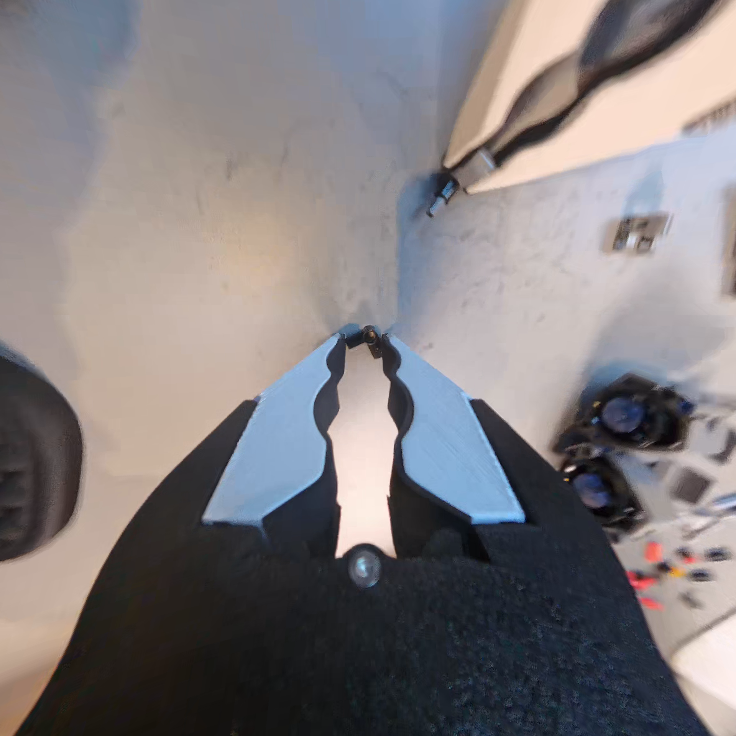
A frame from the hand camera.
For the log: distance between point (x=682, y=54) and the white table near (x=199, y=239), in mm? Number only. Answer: 165
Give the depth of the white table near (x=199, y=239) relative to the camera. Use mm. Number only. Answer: 136
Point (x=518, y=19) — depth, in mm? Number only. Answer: 81
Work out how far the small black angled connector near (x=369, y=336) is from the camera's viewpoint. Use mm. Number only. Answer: 150
